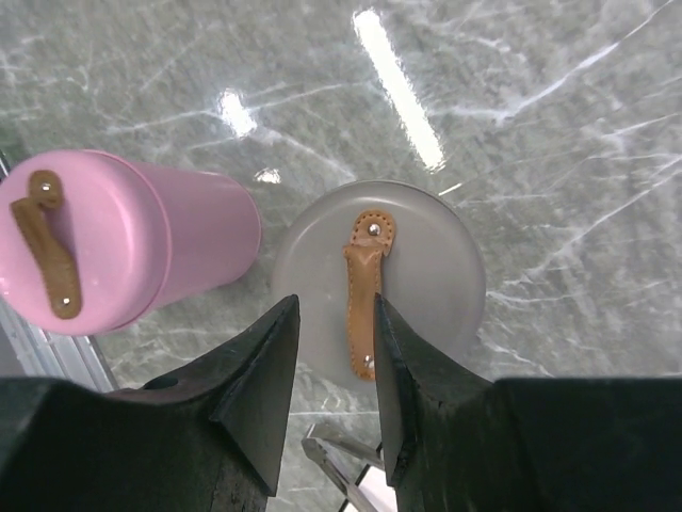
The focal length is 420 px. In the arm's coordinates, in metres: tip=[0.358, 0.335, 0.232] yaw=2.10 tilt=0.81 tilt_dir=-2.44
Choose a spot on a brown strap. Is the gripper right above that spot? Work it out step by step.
Brown strap: at (362, 293)
Where the gripper would land: (354, 287)
Gap right in the image: about 0.003 m
Gap up in the image: about -0.003 m
Image right, in the arm's axes = (cos(yaw), sin(yaw)) = (cos(2.10), sin(2.10)) = (-0.505, 0.863)
Image up, in the arm's axes = (-sin(yaw), cos(yaw)) = (-0.863, -0.505)
Move = gap right * image right + gap up * image up = 0.003 * (-0.505, 0.863) + (-0.003) * (-0.863, -0.505) = (0.001, 0.004) m
Target = tip + move = (0.358, 0.335) + (0.001, 0.004) = (0.359, 0.339) m
Length of the move = sqrt(0.001^2 + 0.004^2) = 0.004 m
Lined up (within 0.02 m)? 0.004 < 0.02, so yes
